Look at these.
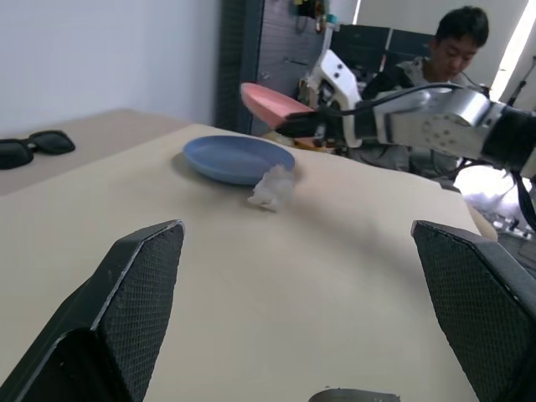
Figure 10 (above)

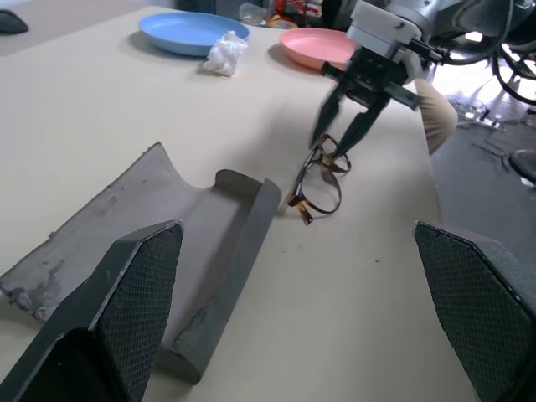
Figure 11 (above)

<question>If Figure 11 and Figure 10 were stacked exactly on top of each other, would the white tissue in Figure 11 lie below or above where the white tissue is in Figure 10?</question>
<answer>above</answer>
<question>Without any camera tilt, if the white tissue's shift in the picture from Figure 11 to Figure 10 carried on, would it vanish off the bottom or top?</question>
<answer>bottom</answer>
